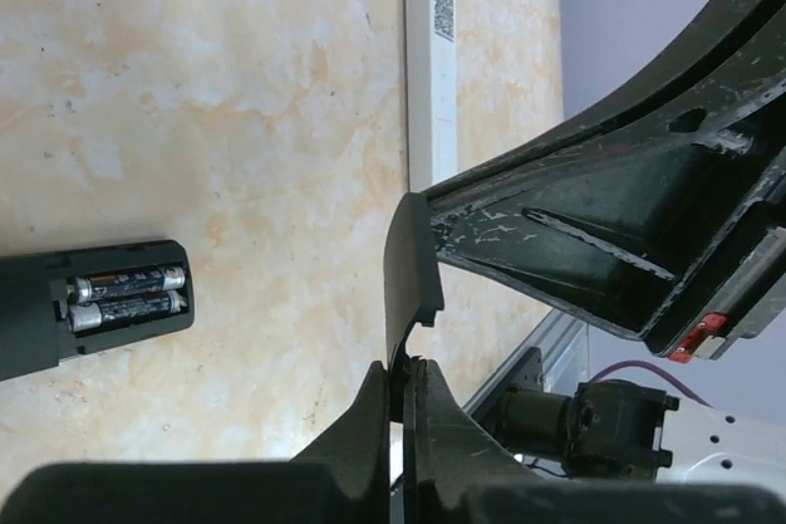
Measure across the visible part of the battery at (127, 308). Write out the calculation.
Physical size: about 4.3 cm
Opposite edges: (69, 320), (183, 298)
Size in pixels = sqrt((183 - 69)^2 + (320 - 298)^2) = 116 px
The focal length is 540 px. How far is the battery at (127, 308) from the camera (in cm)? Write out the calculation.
Distance from the camera = focal length * physical size / size in pixels = 540 * 4.3 / 116 = 20.0 cm
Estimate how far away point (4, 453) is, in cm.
18.0
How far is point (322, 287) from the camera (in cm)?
30.8
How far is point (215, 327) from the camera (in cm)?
24.9
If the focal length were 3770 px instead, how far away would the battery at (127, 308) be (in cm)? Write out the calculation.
Distance from the camera = focal length * physical size / size in pixels = 3770 * 4.3 / 116 = 139.8 cm
